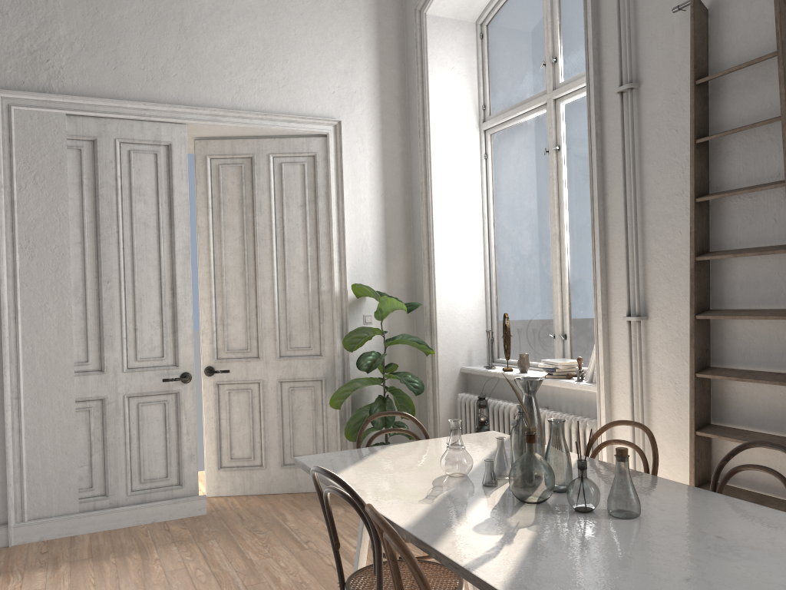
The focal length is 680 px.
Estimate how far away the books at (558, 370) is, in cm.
453.3
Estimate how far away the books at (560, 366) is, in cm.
452.6
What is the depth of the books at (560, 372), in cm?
453.6
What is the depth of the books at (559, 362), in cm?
451.7
